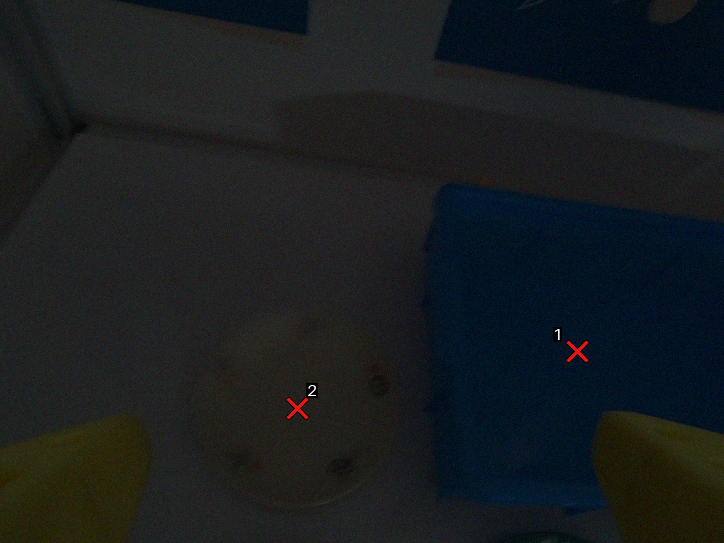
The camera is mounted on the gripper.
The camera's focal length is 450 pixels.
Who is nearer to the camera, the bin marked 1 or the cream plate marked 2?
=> cream plate
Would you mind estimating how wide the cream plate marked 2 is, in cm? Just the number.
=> 15.2
